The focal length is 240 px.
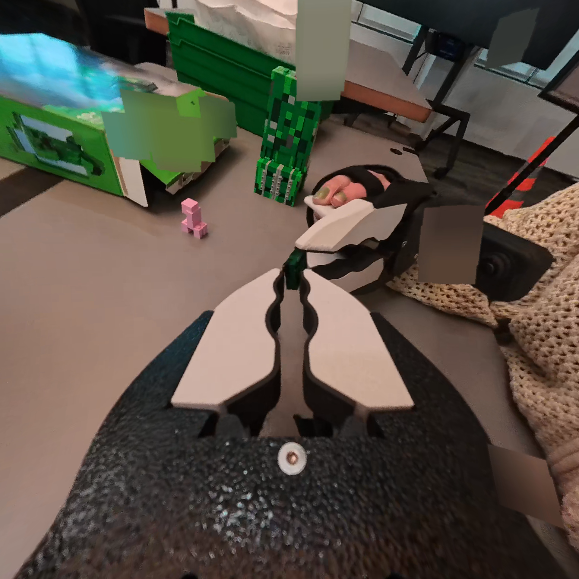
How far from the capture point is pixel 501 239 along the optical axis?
0.174 metres

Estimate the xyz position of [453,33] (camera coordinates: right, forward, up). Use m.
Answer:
(1.270, 1.882, 1.987)

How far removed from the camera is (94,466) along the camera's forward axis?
0.051 metres

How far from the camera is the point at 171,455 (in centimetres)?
5.0

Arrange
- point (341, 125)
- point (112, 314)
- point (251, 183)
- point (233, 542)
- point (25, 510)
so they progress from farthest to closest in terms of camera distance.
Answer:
point (341, 125)
point (251, 183)
point (112, 314)
point (25, 510)
point (233, 542)

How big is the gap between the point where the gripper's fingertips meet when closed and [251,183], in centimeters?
30.3

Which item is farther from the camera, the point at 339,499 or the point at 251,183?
the point at 251,183

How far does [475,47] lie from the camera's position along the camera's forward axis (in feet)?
6.591

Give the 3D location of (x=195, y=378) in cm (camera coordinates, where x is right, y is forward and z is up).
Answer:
(-2.7, 7.0, -2.5)

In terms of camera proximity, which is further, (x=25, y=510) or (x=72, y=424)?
(x=72, y=424)

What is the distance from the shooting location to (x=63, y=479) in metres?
0.145

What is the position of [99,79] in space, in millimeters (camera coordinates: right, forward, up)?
(-250, 320, 277)

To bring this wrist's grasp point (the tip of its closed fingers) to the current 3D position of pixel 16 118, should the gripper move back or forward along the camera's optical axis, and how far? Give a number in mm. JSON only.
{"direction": "forward", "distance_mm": 111}

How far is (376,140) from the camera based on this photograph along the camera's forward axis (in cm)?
66.7

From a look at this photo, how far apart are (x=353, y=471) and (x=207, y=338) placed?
0.187 ft

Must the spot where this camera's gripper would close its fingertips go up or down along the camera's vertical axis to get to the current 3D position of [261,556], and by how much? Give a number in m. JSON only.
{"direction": "down", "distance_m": 0.051}

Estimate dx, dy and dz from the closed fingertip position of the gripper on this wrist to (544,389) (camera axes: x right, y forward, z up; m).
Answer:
(0.229, 0.076, -0.099)

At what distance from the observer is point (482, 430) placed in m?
0.058

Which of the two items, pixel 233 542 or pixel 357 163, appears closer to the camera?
pixel 233 542

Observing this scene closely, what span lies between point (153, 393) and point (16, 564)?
160 mm

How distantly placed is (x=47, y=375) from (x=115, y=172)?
0.730 feet

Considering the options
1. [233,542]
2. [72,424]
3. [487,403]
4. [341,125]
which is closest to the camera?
[233,542]

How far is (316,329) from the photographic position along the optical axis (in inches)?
3.44

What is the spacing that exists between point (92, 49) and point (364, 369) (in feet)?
4.362

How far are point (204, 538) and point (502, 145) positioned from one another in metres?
4.832

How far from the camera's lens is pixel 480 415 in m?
0.229

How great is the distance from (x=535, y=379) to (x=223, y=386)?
31.6 centimetres
